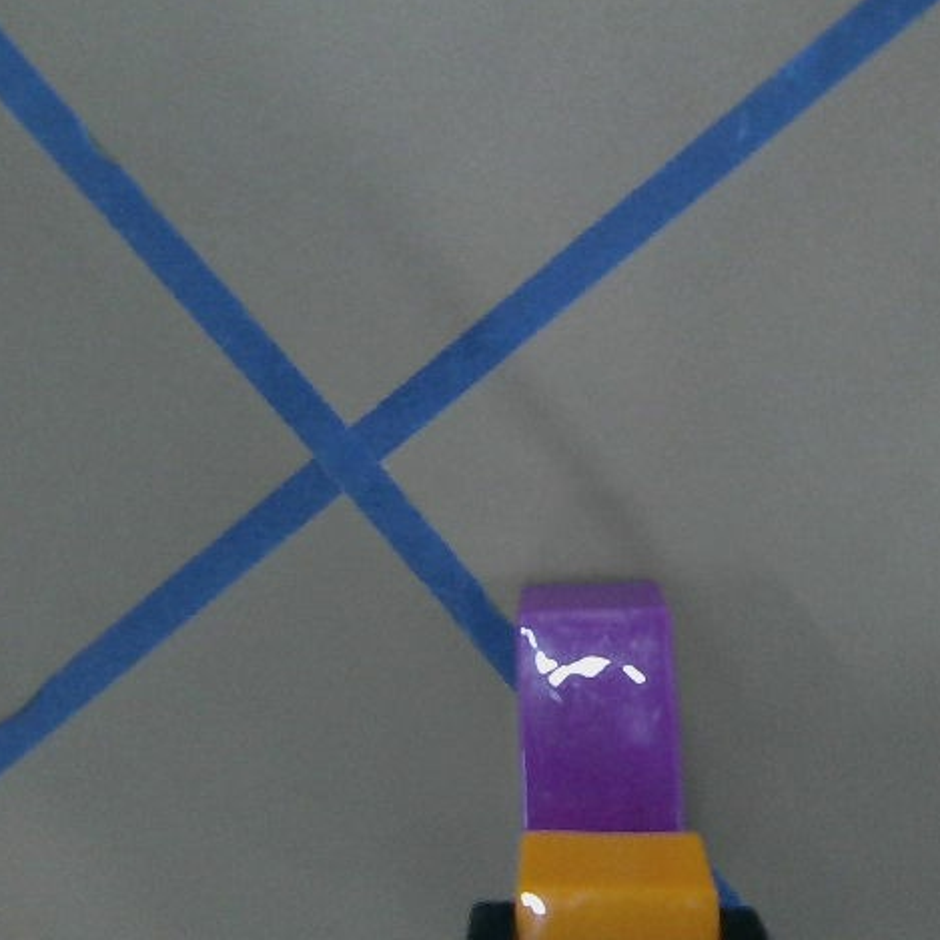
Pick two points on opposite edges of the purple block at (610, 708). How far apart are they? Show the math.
Physical size ~ 3.0 cm
Endpoints: (519, 713), (675, 705)
Apparent size = sqrt((675 - 519)**2 + (713 - 705)**2) = 156 px
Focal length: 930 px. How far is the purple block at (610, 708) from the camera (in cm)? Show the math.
Depth = focal length * physical size / apparent size = 930 * 3.0 / 156 = 17.9 cm
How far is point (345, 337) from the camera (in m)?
0.199
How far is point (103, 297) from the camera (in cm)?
20.0
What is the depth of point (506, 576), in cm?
20.5
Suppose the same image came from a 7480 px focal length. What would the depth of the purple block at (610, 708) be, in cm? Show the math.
Depth = focal length * physical size / apparent size = 7480 * 3.0 / 156 = 143.8 cm
